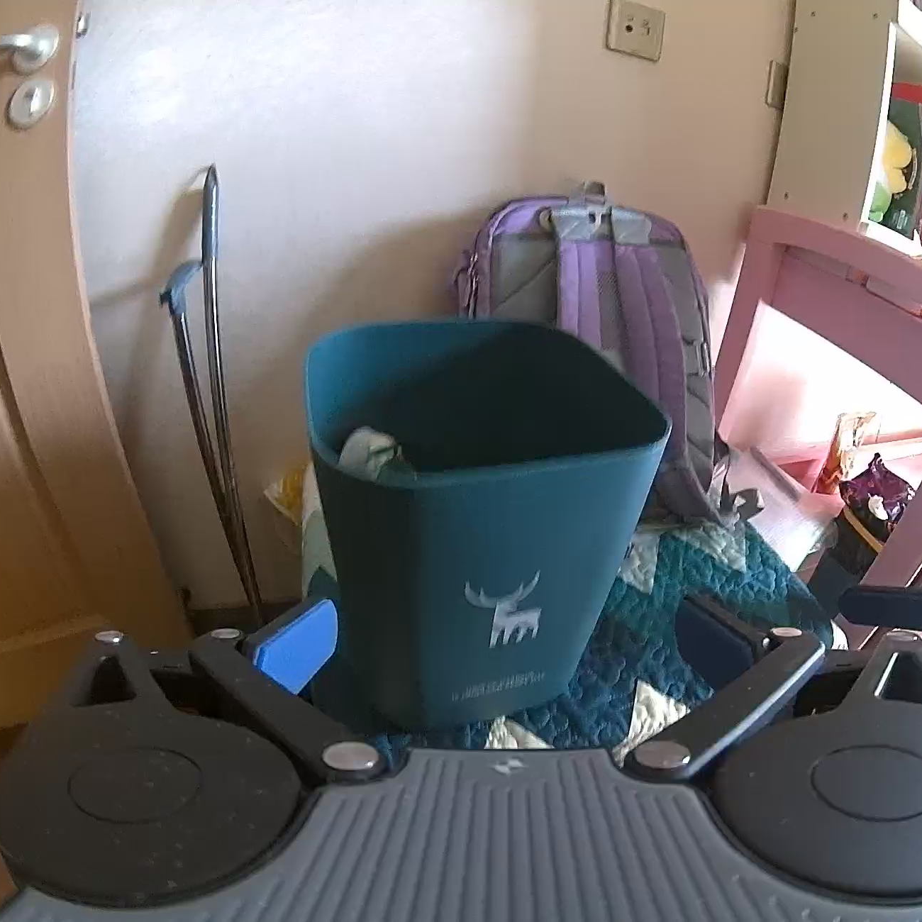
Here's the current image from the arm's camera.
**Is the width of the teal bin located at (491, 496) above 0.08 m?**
Yes.

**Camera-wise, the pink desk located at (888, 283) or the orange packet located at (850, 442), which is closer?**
The pink desk.

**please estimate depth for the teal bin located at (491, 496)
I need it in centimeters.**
26.7 cm.

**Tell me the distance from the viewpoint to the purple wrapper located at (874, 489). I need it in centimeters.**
92.6 cm.

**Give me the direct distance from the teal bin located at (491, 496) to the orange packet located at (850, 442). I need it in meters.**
1.047 m.

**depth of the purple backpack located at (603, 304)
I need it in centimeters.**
61.0 cm.

